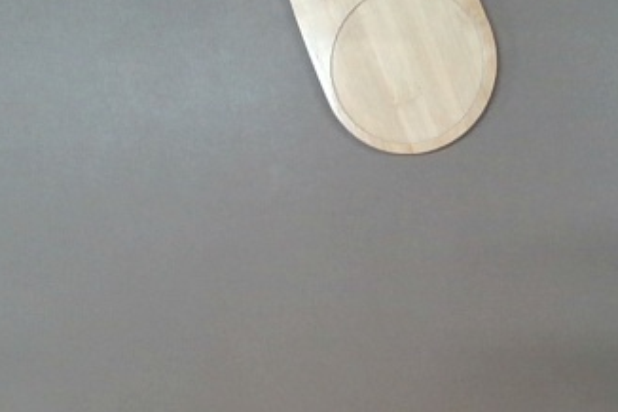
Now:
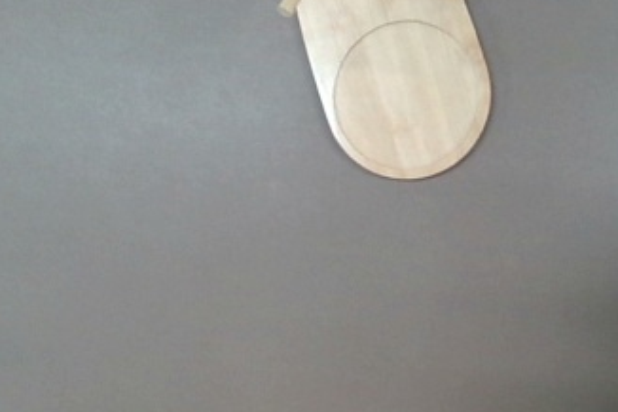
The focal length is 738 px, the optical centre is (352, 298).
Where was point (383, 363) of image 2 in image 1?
[404, 347]
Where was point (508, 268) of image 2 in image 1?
[528, 239]
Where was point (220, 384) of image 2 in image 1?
[237, 381]
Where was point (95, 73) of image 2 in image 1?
[79, 68]
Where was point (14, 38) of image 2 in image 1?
out of view
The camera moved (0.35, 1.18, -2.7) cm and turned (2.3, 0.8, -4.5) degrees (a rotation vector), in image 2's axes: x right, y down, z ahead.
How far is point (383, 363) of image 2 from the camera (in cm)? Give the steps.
Same point in image 1: (404, 347)
Lens distortion: small
With the camera's turn undone = (404, 347) rotated by (-2.3, -0.8, 4.5) degrees = (389, 380)
Disparity in y = 380 - 363 = 17 px
Pixels from centre = 380 - 298 = 82 px
Depth = (focal length * move down - pixels from centre * move ahead) / disparity = (738 * 1.18 - 82 * (-2.7)) / 17 = (870.84 - (-221.4)) / 17 = 1092.24 / 17 = 64.2 cm
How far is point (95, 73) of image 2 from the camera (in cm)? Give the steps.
Same point in image 1: (79, 68)
Lens distortion: small
With the camera's turn undone = (79, 68) rotated by (-2.3, -0.8, 4.5) degrees = (88, 78)
Disparity in x = 88 - 95 = -7 px, too small to triangulate
Estimated depth: about 63.2 cm
